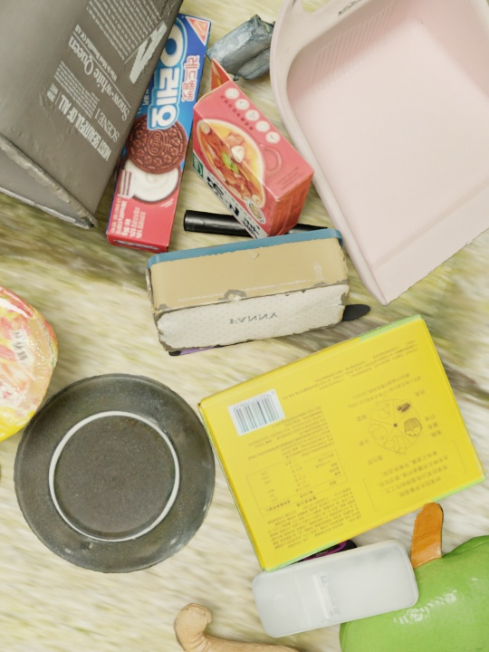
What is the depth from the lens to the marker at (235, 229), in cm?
75.6
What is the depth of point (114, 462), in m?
0.724
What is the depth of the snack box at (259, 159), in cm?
69.9
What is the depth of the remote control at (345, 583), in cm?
69.1
